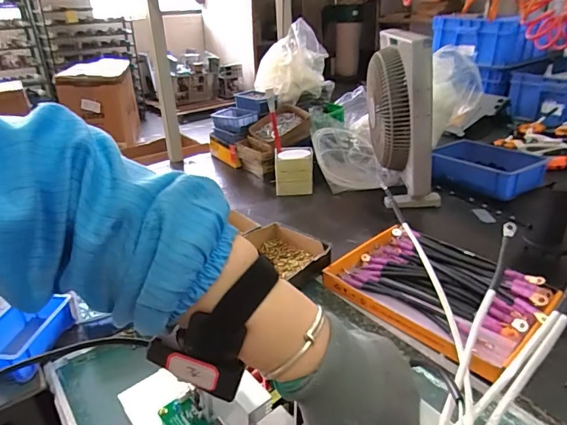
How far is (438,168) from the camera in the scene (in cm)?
123.4

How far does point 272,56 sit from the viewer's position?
1.586 meters

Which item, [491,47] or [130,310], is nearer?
[130,310]

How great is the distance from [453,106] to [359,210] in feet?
2.092

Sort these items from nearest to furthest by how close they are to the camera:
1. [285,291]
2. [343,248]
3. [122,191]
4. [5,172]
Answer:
[5,172] < [122,191] < [285,291] < [343,248]

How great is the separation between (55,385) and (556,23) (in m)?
1.270

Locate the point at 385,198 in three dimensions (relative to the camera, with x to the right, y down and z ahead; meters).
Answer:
(0.291, -0.040, 1.182)

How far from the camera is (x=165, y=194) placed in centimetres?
24.2

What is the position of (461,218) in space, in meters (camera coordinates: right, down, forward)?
(0.479, 0.017, 1.116)

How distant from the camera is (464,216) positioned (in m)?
1.119

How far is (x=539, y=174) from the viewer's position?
1.163 m

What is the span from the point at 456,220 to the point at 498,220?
10.1cm

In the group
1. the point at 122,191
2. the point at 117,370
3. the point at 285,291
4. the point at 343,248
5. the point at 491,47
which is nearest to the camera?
the point at 122,191

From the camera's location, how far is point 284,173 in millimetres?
1189

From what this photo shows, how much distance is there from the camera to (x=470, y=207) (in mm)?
1135

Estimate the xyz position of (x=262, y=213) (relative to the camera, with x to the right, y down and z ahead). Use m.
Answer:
(-0.059, 0.003, 1.156)

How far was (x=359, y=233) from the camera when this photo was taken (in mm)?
1018

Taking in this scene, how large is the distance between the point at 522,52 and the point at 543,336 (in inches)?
77.52

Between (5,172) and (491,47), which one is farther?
(491,47)

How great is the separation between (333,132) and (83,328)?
41.16 inches

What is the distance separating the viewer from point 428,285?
789mm

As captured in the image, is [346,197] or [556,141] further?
[556,141]

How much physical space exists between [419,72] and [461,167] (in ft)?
1.118
